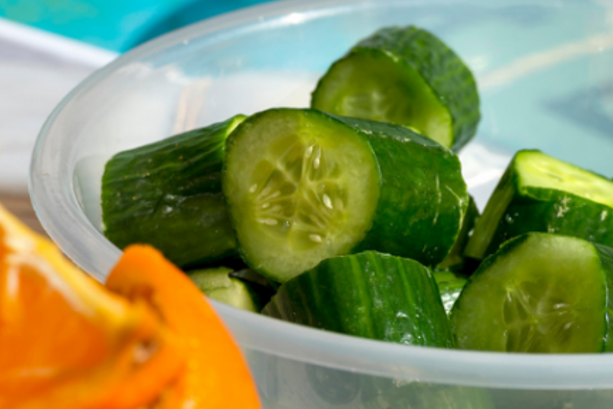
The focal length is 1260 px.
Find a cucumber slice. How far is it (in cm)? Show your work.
Location: (337, 191)
Endpoints: (223, 185), (467, 199)
Apparent size = √((467 − 223)² + (199 − 185)²) = 244 px
Real size ≈ 5.8 cm
Distance from the camera = focal length × real size / apparent size = 1260 × 5.8 / 244 = 30.0 cm
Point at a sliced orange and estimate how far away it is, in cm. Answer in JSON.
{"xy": [6, 290], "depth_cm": 19.7}
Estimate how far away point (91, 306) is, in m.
0.193
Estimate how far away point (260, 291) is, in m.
0.312
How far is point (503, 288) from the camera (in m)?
0.285
